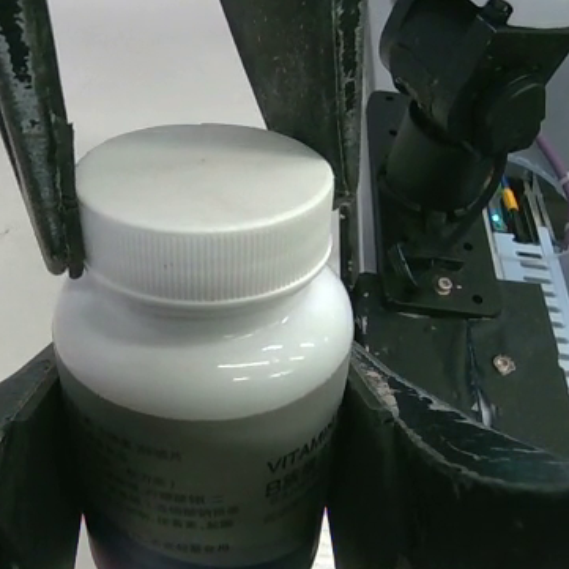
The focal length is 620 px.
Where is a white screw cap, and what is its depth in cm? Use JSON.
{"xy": [210, 215], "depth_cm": 7.6}
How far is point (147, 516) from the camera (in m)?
0.095
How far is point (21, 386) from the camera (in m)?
0.103
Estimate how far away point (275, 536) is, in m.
0.099
